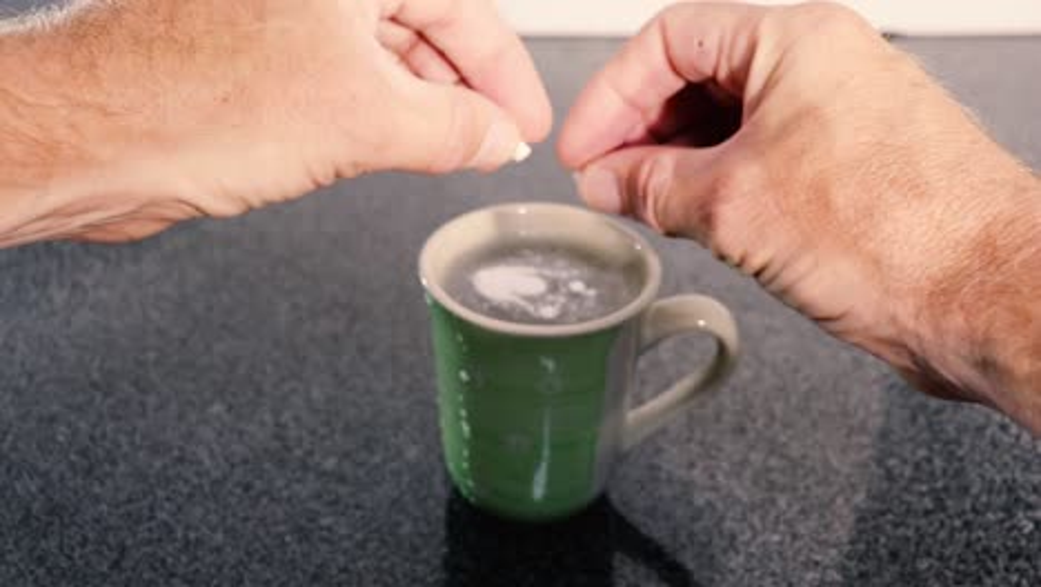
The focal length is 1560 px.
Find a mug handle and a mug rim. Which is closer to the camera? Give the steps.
Mug handle: at (692, 383), depth ≈ 57.4 cm
Mug rim: at (543, 330), depth ≈ 51.1 cm
Comparison: 51.1 < 57.4
Closer to the camera: mug rim
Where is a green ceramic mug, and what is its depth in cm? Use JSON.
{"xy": [554, 372], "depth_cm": 52.4}
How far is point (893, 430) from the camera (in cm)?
62.2
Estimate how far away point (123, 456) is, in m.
0.598
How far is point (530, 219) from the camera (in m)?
0.579
